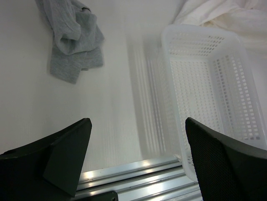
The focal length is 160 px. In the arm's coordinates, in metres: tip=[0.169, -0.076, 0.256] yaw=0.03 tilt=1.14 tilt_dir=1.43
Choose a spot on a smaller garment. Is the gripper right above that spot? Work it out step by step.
Smaller garment: pixel (71, 37)
Going straight down, the gripper lands at: (100, 133)
Offset right in the picture ≈ -0.077 m
Offset up in the picture ≈ 0.167 m
Picture right, in the arm's axes = (cos(yaw), sin(yaw)) = (cos(0.03), sin(0.03)) = (1.000, 0.030)
Picture up, in the arm's axes = (-sin(yaw), cos(yaw)) = (-0.030, 1.000)
Move = offset right × picture right + offset up × picture up = -0.077 × (1.000, 0.030) + 0.167 × (-0.030, 1.000) = (-0.082, 0.165) m
Target = tip + move = (0.169, -0.076) + (-0.082, 0.165) = (0.087, 0.089) m
Length of the move = √((-0.082)² + 0.165²) = 0.184 m
Lined up (within 0.02 m)? 0.184 ≥ 0.02, so no
